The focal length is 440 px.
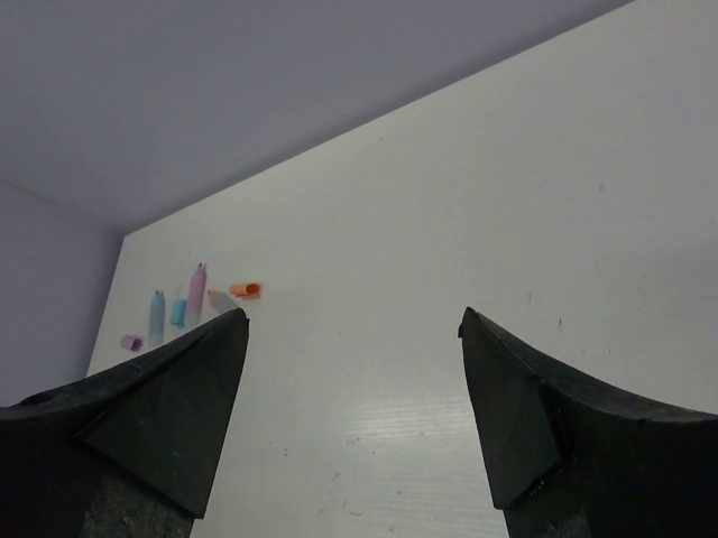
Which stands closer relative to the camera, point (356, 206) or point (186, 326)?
point (356, 206)

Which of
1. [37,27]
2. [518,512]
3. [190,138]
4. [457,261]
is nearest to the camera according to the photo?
[518,512]

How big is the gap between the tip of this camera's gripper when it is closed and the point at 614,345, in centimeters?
28.8

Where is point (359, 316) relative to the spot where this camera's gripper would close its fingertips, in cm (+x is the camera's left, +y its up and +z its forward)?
(0.4, -3.8, 35.5)

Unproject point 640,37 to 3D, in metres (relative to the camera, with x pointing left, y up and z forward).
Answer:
(-0.271, 0.229, 0.434)

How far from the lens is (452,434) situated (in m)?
0.40

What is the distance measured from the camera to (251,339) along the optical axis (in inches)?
23.33

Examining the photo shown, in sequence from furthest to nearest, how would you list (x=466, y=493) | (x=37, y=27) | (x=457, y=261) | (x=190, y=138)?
(x=190, y=138)
(x=37, y=27)
(x=457, y=261)
(x=466, y=493)

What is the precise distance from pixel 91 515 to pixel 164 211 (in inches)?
34.29

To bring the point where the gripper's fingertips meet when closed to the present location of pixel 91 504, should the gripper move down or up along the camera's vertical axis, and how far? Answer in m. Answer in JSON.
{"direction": "down", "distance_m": 0.019}

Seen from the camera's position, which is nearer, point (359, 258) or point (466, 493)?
point (466, 493)

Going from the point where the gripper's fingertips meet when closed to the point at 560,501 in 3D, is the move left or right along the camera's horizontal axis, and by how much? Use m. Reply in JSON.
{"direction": "right", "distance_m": 0.037}

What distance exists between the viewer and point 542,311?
1.281 feet

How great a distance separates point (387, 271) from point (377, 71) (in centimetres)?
25.3

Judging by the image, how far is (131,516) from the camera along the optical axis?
80 mm

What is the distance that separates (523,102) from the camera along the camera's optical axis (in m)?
0.48

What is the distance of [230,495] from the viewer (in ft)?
1.69

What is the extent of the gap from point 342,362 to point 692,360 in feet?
1.05

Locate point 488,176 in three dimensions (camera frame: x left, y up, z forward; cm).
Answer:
(-13.0, 9.7, 47.4)

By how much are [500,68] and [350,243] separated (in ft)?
0.90

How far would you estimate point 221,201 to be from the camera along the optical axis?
76.5 centimetres

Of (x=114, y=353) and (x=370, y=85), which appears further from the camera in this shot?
(x=114, y=353)

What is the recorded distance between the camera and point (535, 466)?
8.2 centimetres

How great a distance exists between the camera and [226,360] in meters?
0.13

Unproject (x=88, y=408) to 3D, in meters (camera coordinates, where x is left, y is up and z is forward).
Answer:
(0.044, -0.022, 0.069)

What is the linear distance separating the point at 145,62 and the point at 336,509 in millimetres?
562

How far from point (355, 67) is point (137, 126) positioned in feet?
1.11
